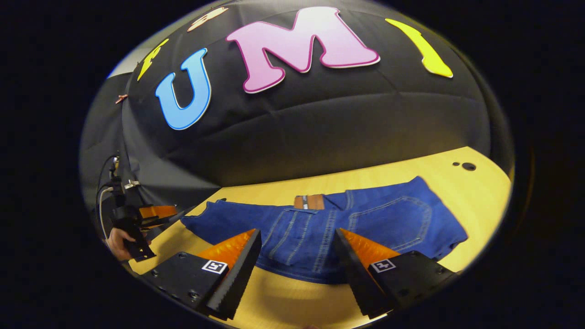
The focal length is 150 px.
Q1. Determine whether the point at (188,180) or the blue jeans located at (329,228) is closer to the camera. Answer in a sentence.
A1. The nearer one is the blue jeans located at (329,228).

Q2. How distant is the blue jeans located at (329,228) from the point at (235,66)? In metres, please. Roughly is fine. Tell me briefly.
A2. Approximately 0.44 m.

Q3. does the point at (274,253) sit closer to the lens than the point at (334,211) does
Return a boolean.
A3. true

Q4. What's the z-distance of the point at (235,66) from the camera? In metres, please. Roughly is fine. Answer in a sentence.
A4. It's roughly 0.26 m from the lens.

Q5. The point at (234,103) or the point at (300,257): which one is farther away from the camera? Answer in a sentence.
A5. The more distant is the point at (234,103).

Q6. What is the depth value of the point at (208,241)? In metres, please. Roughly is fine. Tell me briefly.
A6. 0.24 m, roughly.

